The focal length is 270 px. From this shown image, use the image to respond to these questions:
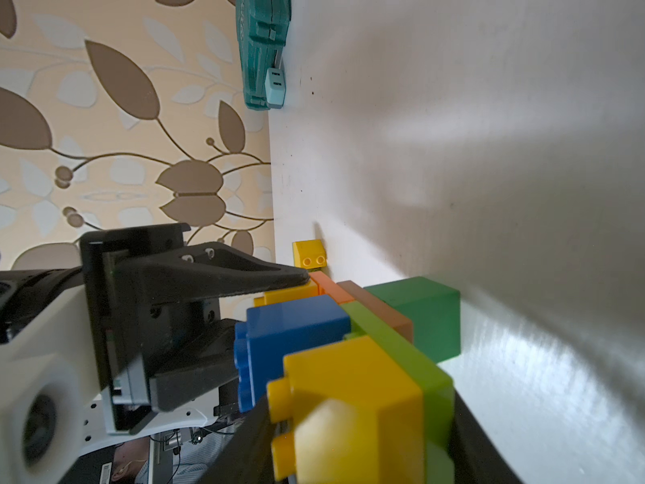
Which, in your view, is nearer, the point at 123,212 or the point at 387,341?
the point at 387,341

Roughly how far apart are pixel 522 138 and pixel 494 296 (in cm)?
5.8

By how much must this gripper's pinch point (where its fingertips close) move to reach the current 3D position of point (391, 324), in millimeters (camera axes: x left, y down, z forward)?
(-15, -21, 5)

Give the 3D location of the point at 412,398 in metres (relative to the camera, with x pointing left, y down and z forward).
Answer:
(-0.021, 0.034, 0.062)

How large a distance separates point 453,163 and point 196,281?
0.505 feet

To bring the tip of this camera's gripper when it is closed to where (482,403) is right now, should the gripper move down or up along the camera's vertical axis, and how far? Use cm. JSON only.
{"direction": "down", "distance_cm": 2.0}

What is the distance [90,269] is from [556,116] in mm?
217

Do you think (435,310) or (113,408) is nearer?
(435,310)

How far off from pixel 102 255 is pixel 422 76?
0.190m

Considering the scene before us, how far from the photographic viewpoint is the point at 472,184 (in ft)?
0.360

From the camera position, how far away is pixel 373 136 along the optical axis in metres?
0.180

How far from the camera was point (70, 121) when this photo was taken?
60.4 centimetres

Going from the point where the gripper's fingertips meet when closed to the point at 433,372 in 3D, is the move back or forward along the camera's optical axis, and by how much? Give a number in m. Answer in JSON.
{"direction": "back", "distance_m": 0.027}

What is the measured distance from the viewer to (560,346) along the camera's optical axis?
84 millimetres

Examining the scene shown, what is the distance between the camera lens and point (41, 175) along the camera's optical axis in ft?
1.994

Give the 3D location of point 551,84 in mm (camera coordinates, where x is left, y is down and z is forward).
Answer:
(-73, -47, 78)

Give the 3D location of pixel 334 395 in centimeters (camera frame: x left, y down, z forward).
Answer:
(-0.3, 3.5, 6.6)

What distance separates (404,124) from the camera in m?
0.148

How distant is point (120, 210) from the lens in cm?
66.1

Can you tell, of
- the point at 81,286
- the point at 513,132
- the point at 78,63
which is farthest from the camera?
the point at 78,63

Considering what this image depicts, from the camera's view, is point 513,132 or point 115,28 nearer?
point 513,132

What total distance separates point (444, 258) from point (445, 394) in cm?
7.7

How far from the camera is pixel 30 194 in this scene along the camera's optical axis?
609mm

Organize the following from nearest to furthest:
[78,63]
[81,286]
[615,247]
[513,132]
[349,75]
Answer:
[615,247] < [513,132] < [81,286] < [349,75] < [78,63]

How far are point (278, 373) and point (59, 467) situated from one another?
0.094 metres

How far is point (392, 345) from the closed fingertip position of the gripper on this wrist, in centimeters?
2.7

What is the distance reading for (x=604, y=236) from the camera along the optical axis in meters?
0.070
